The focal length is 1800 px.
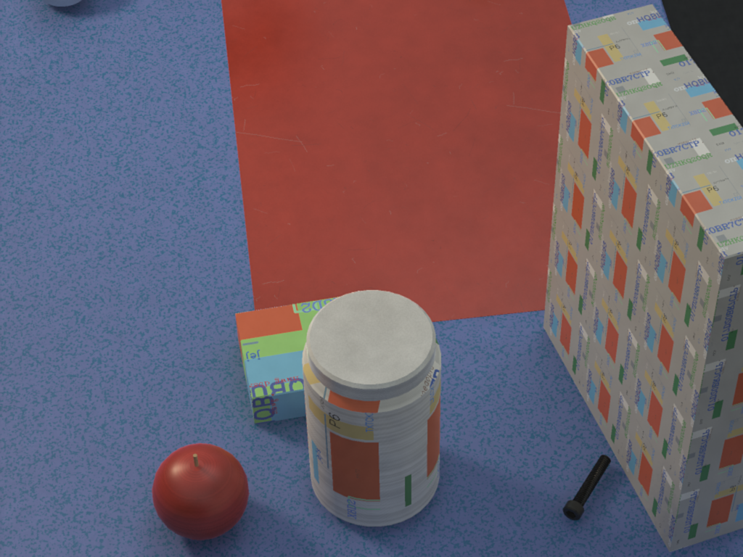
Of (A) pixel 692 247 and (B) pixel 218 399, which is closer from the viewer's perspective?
(A) pixel 692 247

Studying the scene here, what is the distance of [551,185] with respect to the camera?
1346 mm

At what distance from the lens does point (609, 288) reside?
1.103 metres

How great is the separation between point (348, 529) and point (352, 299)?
15.9cm

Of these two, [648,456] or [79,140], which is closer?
[648,456]

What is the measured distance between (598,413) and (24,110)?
526 mm

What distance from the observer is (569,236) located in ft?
3.767

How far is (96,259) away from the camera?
4.282ft

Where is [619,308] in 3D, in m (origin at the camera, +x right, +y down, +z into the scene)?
(0.151, 0.018, 1.096)

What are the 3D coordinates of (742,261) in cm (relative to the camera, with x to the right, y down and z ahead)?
(19.2, -0.9, 93.3)

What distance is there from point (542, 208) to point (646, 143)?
34.7 cm

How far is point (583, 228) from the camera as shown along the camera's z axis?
1120 millimetres

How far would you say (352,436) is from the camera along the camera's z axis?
3.514 feet

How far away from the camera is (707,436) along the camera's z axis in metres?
1.045

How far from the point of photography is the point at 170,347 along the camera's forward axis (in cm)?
124.8

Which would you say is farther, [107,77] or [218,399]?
[107,77]

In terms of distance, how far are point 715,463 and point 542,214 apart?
311 millimetres
